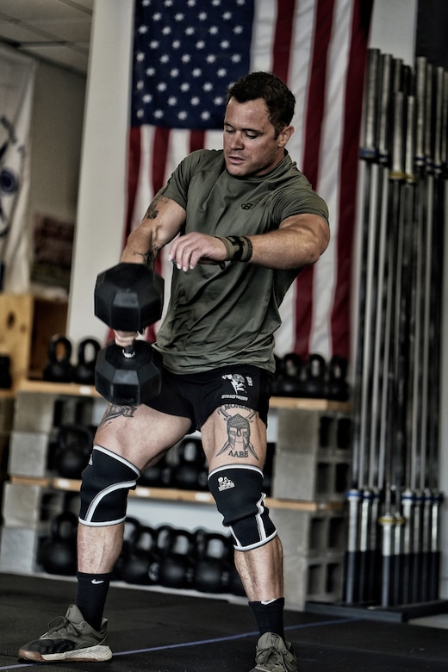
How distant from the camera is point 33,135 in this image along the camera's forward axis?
13.8 metres

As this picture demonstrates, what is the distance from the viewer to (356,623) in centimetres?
704

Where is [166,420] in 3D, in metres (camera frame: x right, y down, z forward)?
(-0.15, 0.22, 4.80)

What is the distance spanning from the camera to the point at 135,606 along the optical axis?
7126 mm

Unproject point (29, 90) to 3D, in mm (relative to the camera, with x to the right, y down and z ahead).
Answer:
(-1396, -1762, 13417)

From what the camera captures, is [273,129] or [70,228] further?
[70,228]

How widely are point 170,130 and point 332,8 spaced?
3.58ft

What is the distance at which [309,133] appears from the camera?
8.78 metres

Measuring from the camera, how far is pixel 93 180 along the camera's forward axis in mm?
9884

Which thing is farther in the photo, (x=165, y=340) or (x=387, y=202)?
(x=387, y=202)

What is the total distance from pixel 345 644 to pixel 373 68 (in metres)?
2.83

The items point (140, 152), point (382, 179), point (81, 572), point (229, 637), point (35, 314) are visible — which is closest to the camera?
point (81, 572)

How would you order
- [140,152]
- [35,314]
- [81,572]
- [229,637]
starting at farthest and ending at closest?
[35,314] → [140,152] → [229,637] → [81,572]

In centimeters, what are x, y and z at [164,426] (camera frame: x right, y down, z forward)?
(-15, 23, 480)

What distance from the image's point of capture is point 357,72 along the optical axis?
8707 mm

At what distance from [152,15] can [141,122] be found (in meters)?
0.57

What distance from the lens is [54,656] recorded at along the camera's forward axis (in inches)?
179

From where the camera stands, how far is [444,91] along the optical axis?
27.6 feet

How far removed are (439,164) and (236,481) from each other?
4084mm

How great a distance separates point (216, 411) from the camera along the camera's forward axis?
15.5 feet

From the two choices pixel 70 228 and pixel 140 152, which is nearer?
pixel 140 152

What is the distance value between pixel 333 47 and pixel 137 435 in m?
4.44

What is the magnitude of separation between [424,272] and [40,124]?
20.1ft
